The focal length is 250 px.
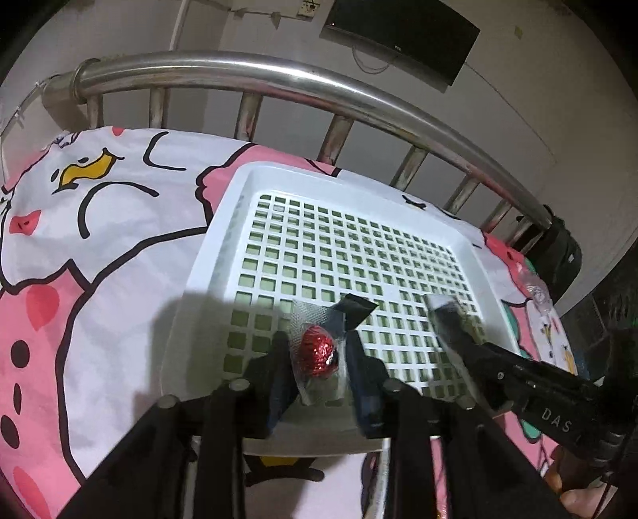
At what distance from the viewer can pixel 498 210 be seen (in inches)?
17.48

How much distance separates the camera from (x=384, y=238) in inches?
10.45

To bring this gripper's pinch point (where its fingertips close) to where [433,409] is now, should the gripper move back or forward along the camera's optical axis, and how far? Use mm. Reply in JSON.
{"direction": "back", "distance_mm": 64}

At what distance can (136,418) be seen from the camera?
0.096 m

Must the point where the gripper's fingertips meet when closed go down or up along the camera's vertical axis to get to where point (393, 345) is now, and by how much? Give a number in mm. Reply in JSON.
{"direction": "down", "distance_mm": 20}

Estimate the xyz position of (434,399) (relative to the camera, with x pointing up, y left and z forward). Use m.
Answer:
(-0.044, -0.042, 0.071)

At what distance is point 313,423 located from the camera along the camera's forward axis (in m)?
0.127

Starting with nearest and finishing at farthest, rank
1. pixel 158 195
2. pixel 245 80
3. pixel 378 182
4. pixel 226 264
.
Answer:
pixel 226 264
pixel 158 195
pixel 245 80
pixel 378 182

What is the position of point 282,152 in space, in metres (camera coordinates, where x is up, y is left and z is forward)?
(0.178, 0.048, 0.323)

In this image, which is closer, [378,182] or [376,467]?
[376,467]

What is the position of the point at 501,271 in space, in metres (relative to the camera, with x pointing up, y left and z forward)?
(0.007, -0.344, 0.358)

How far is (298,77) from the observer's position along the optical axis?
0.789 feet

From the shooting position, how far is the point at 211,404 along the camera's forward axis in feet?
0.211

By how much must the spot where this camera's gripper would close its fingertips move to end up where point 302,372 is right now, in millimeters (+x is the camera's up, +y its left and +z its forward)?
(-14, 6, -15)

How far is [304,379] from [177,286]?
0.114 meters

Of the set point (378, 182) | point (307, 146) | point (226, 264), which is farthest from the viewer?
point (378, 182)

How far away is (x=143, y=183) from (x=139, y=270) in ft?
0.392

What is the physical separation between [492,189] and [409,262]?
338 millimetres

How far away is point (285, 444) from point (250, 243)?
0.501 ft

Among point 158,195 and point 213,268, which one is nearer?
point 213,268

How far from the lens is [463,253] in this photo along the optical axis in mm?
299

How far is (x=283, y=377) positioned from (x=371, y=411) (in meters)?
0.036

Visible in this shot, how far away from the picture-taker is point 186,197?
217mm

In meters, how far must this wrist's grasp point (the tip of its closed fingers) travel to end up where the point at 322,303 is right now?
0.056

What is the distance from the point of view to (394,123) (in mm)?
297

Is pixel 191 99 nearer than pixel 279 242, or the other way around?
pixel 279 242

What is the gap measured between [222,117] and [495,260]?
0.520 meters
